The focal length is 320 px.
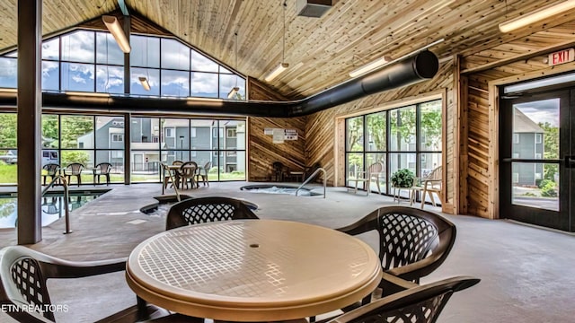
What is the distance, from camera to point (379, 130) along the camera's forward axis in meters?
8.95

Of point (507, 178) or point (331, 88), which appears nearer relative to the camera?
point (507, 178)

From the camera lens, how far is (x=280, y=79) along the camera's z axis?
10.8 meters

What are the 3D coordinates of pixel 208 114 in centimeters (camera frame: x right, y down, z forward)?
(-248, -149, 1023)

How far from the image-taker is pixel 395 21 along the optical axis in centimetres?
557

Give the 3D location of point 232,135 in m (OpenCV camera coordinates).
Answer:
(-2.15, -1.03, 12.61)

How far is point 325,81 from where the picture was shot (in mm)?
9516

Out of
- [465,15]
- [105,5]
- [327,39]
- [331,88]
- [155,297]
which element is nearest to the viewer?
[155,297]

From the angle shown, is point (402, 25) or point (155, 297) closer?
point (155, 297)

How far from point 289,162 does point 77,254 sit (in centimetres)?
944

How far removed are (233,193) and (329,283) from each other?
318 inches

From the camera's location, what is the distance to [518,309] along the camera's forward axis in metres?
2.35

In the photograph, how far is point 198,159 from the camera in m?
12.3

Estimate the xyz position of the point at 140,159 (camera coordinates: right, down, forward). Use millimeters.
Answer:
(-5319, -81, 11750)

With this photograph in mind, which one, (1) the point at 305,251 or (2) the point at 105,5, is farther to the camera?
(2) the point at 105,5

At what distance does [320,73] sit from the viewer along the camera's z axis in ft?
29.5

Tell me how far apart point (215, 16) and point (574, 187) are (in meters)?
7.93

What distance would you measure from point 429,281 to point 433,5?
13.2ft

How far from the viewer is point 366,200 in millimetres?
7688

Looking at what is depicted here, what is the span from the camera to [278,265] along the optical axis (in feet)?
4.05

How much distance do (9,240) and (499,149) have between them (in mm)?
7327

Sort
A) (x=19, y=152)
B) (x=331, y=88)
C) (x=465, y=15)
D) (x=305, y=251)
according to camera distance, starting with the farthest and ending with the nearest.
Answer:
(x=331, y=88), (x=465, y=15), (x=19, y=152), (x=305, y=251)

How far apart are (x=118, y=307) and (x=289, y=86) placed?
977cm
